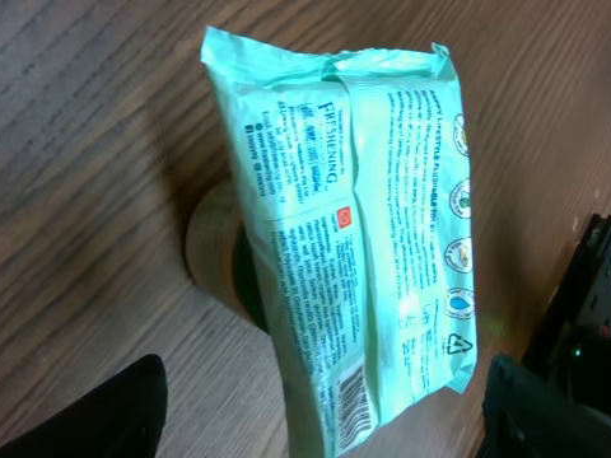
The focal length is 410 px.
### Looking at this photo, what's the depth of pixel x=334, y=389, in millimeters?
It's 115 mm away.

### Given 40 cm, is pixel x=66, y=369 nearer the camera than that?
yes

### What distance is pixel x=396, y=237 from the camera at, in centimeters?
It's 11.9 cm away.

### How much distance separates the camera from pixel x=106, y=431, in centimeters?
Roughly 7.2 cm.

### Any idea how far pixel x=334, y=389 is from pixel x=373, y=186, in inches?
That's roughly 2.3 in.

